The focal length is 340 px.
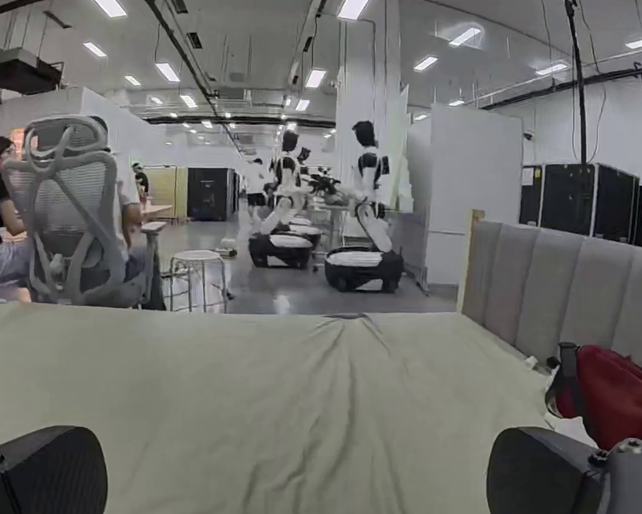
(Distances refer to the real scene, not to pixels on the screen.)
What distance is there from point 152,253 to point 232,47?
22.572ft

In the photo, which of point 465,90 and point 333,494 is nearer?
point 333,494

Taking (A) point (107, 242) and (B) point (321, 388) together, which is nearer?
(B) point (321, 388)

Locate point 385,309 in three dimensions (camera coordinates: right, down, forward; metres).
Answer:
(0.510, 0.414, 2.655)

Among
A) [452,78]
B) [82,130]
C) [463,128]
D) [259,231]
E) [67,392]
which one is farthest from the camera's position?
[452,78]

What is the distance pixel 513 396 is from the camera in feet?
2.104

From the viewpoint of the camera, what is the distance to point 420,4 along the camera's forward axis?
550.1cm

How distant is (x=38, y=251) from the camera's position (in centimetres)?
105.3

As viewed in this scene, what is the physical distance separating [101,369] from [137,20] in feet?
23.665

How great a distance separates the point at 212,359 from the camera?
2.524 feet

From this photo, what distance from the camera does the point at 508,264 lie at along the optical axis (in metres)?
0.929

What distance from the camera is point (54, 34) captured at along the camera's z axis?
182.32 inches

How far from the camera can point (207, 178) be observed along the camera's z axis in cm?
691.6

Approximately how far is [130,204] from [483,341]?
1537mm

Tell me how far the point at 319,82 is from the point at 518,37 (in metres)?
4.712

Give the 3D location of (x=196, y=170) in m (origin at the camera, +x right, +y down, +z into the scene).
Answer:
(-2.636, -1.852, 6.830)

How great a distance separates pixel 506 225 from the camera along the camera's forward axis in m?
0.958

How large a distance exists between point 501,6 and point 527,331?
7103 mm

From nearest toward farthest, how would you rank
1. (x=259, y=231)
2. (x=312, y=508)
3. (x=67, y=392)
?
(x=312, y=508) → (x=67, y=392) → (x=259, y=231)

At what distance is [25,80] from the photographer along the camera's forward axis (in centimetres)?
425.9

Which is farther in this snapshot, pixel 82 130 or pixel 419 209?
pixel 419 209

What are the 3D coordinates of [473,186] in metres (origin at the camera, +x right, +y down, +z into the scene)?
(1.439, -0.658, 2.998)

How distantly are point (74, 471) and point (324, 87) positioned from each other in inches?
305.09
